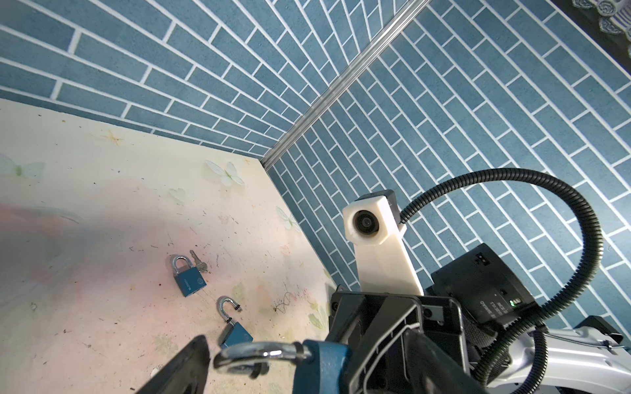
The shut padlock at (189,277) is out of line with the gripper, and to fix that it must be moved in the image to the right.
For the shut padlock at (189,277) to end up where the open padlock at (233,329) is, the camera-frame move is 2.7 in to the right, 3.2 in down and 0.3 in forward.
